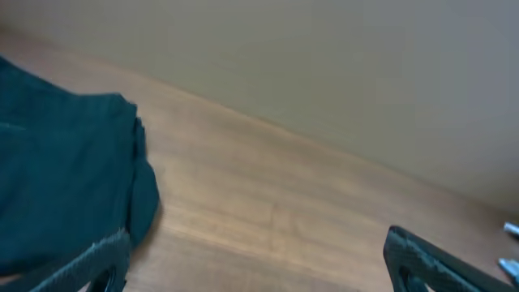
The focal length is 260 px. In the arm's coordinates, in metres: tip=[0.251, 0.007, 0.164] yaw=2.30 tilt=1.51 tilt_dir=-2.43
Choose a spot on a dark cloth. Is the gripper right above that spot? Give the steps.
Dark cloth: pixel (79, 193)
Spot straight below the gripper: below the picture
Gap right in the picture ≈ -0.128 m
Gap up in the picture ≈ 0.127 m
Picture right, in the arm's axes = (cos(yaw), sin(yaw)) = (cos(2.30), sin(2.30)) = (-0.666, 0.746)
Picture up, in the arm's axes = (-sin(yaw), cos(yaw)) = (-0.746, -0.666)
Move = gap right × picture right + gap up × picture up = -0.128 × (-0.666, 0.746) + 0.127 × (-0.746, -0.666) = (-0.009, -0.180) m
New position = tip + move = (0.251, 0.007) + (-0.009, -0.180) = (0.242, -0.173) m
Length of the move = √((-0.009)² + (-0.180)²) = 0.180 m
Lined up (within 0.02 m)? 0.180 ≥ 0.02, so no
